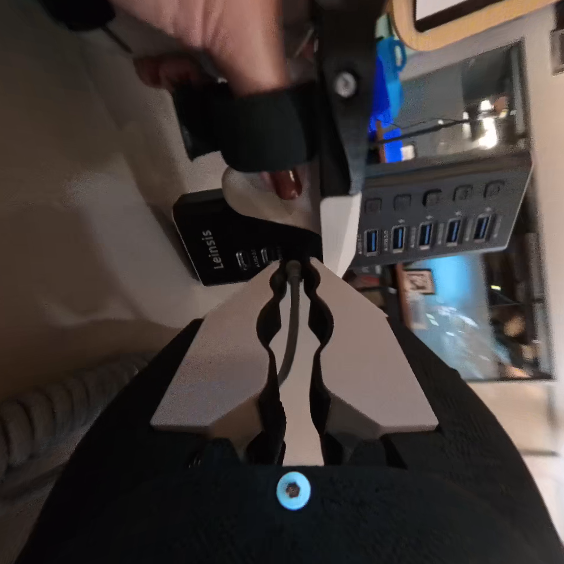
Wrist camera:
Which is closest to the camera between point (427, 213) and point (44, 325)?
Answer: Point (44, 325)
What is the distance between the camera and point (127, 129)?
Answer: 142 mm
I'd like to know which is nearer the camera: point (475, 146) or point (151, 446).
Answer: Point (151, 446)
